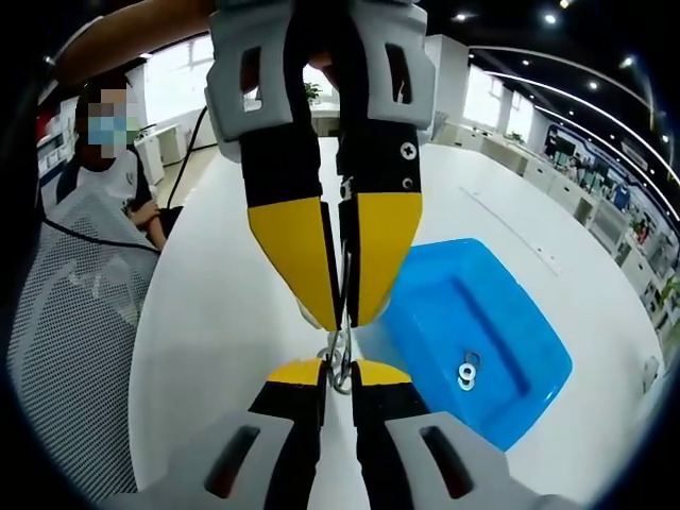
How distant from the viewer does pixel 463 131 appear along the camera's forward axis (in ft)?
8.621

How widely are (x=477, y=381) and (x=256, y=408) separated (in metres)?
0.169

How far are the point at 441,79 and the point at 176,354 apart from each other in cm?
483.6

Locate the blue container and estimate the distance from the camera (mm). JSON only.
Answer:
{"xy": [499, 351], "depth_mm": 160}

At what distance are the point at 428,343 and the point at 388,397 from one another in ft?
0.201

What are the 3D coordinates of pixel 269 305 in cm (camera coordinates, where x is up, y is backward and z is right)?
(-4.1, -19.4, -6.6)

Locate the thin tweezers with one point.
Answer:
(345, 352)

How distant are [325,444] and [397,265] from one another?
5.09 inches

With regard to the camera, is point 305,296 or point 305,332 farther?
point 305,332

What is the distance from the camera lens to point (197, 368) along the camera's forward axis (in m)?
0.138

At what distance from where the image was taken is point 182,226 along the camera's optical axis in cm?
28.0

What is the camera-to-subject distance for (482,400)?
0.128 m

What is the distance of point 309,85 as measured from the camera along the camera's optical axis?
242.9 cm

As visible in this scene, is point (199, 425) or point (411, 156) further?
point (199, 425)

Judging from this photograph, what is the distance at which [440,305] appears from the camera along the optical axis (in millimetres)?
201

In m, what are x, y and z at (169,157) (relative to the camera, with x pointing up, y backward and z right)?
(1.841, -2.832, -3.108)

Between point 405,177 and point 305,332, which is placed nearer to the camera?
point 405,177

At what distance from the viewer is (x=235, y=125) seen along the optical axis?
0.051 meters

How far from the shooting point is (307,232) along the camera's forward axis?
61 mm
